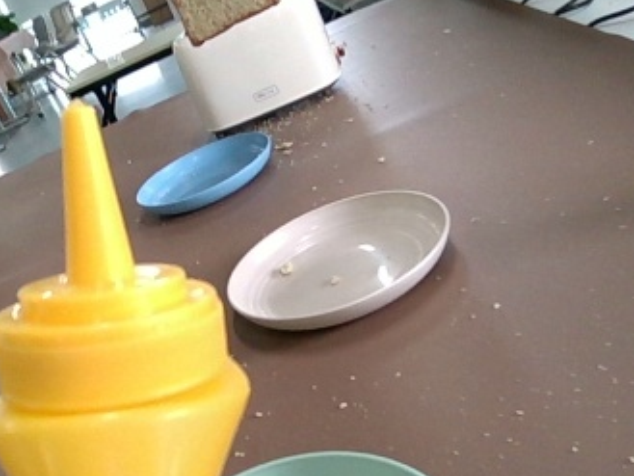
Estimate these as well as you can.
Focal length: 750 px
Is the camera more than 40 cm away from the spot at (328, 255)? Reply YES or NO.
YES
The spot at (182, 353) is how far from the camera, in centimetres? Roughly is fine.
approx. 12 cm
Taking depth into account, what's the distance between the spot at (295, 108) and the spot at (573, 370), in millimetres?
approx. 805 mm
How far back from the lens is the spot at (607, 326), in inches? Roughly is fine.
approx. 19 in
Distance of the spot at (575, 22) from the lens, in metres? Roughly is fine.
approx. 1.05 m
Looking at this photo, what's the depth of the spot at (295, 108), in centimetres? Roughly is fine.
approx. 119 cm
